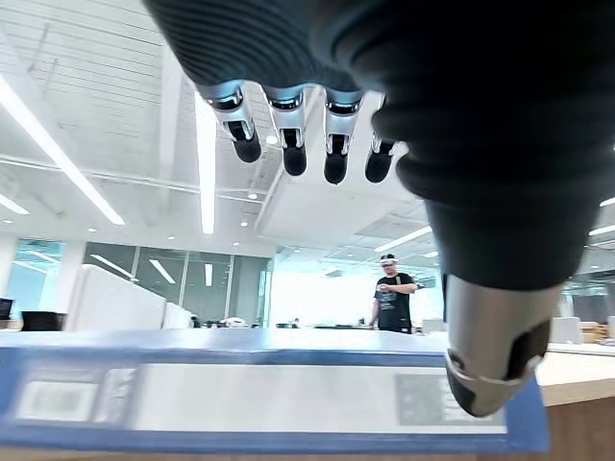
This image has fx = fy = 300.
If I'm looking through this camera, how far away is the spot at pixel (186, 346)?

0.125 metres

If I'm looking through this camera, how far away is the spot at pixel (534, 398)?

0.121 metres

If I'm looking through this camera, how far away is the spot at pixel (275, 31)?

0.068 metres

